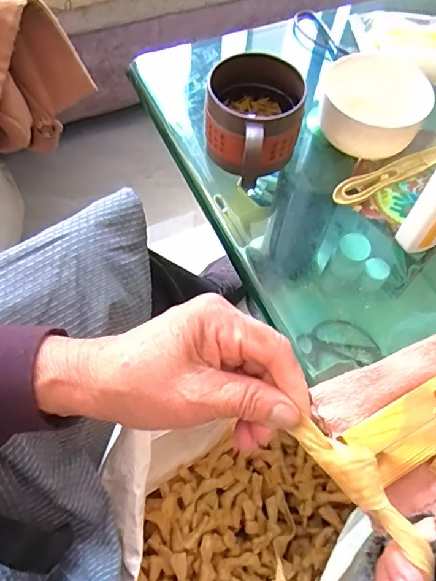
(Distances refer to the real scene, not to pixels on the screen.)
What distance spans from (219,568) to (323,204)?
1.713 ft

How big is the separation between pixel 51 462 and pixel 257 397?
0.890ft

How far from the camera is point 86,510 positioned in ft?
1.531

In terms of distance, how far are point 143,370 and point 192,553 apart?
1.573 feet

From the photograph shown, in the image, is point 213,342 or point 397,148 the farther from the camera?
point 397,148

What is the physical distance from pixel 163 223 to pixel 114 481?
648mm

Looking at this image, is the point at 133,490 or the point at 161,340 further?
the point at 133,490

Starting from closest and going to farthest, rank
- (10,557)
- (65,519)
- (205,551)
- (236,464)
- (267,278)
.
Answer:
(10,557)
(65,519)
(205,551)
(236,464)
(267,278)

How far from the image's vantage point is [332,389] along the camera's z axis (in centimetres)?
39.3

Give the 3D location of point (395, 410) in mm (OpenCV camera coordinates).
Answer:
(135, 91, 370)

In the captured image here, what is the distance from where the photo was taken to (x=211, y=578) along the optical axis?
609 mm

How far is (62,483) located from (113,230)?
0.785 ft

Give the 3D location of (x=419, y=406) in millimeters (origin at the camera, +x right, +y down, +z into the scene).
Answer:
(155, 89, 371)

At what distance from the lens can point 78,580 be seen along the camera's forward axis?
427mm

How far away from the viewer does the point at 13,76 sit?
70.3 cm

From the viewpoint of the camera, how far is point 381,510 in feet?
0.772

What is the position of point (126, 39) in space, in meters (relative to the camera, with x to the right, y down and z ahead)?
(-0.177, -0.484, 0.953)

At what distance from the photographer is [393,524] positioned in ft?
0.768

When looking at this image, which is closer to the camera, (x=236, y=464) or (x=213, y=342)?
(x=213, y=342)

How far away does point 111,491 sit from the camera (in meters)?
0.529

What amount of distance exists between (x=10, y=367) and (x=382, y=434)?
0.864 feet

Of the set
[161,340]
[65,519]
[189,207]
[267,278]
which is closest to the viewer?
[161,340]

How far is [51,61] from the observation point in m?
0.733
